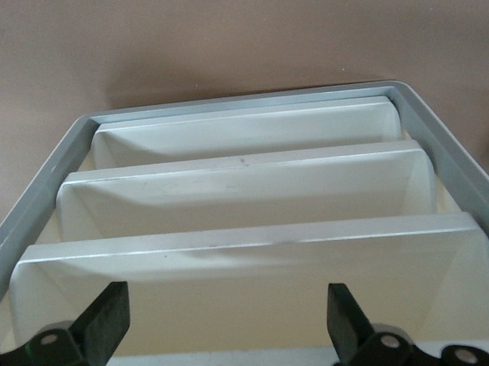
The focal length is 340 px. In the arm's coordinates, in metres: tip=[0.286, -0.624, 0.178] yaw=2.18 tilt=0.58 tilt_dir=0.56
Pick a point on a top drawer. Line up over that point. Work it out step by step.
Top drawer: pixel (230, 364)
Spot straight below the gripper: (232, 256)
Error right in the image ≈ 0.003 m
Error up in the image ≈ 0.010 m (as if seen from straight overhead; perspective puts the point's pixel below the landing spot)
Image right, in the arm's axes = (cos(yaw), sin(yaw)) = (cos(2.18), sin(2.18)) = (-0.572, 0.820)
Image up, in the arm's axes = (-sin(yaw), cos(yaw)) = (-0.820, -0.572)
Move = error right * image right + error up * image up = 0.003 * (-0.572, 0.820) + 0.010 * (-0.820, -0.572) = (-0.010, -0.003) m
Goal = tip + move = (0.286, -0.624) + (-0.010, -0.003) = (0.276, -0.627) m
Length of the move = sqrt((-0.010)^2 + (-0.003)^2) = 0.010 m
Lined up before moving (within 0.02 m)? 0.010 < 0.02, so yes
